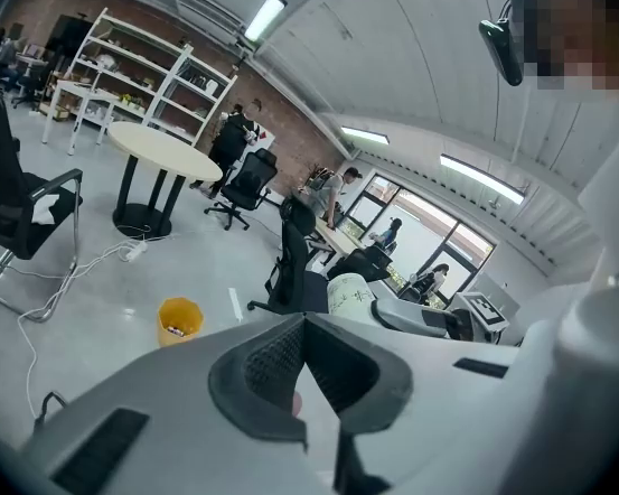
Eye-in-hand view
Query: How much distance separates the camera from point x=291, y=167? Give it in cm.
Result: 444.9 cm
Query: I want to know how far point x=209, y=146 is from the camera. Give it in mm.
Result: 3010 mm
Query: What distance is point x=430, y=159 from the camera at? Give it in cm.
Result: 269.1 cm
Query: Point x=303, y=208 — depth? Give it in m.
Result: 0.825 m
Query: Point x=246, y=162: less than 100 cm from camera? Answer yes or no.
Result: No
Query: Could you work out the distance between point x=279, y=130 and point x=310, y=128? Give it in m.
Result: 0.946 m
